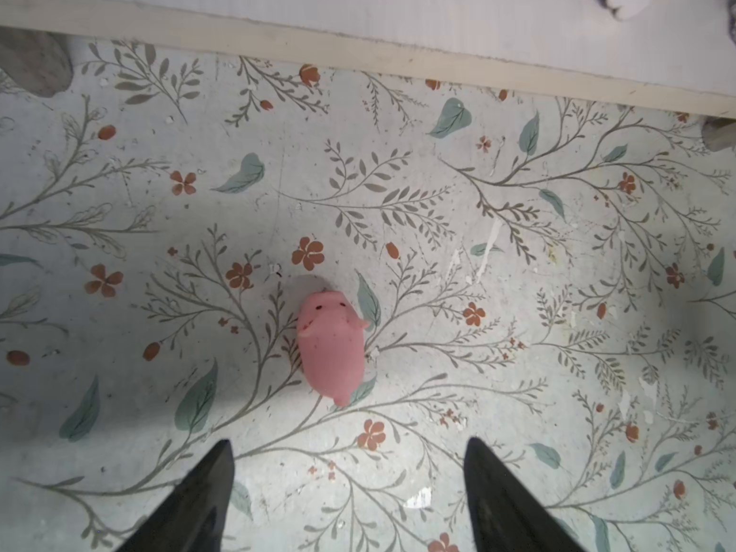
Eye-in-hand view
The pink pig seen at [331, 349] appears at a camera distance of 14cm.
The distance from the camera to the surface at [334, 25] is 11cm.
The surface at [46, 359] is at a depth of 13cm.
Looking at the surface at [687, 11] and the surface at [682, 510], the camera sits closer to the surface at [687, 11].
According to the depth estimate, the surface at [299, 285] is 16cm from the camera.
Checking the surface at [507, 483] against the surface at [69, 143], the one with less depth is the surface at [507, 483].
